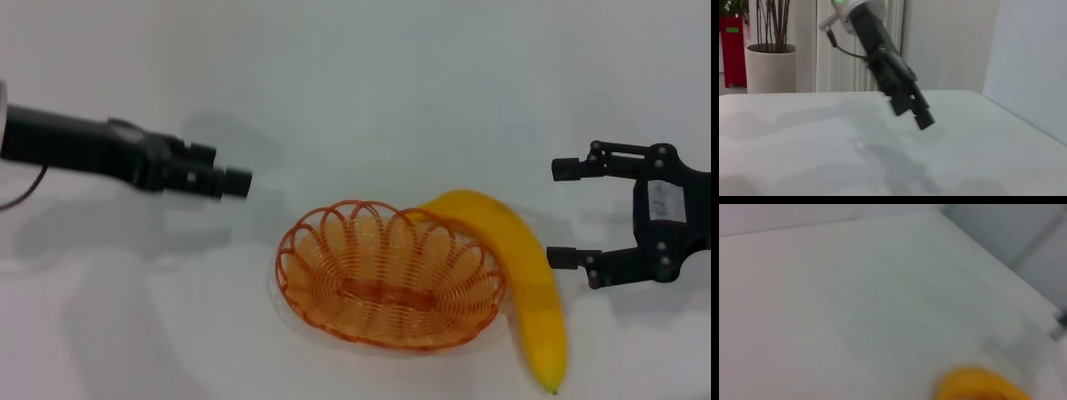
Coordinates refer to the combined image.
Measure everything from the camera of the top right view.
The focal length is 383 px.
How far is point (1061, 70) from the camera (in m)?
0.70
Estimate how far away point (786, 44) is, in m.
2.45
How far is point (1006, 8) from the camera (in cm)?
85.8
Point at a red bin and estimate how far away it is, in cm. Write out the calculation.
Pixel: (733, 48)
Endpoints: (730, 16), (735, 85)
Size in the image = sqrt((735 - 730)^2 + (85 - 16)^2) = 69 px
True size ≈ 57.0 cm
Depth = focal length * true size / size in the image = 383 * 57.0 / 69 = 316.4 cm
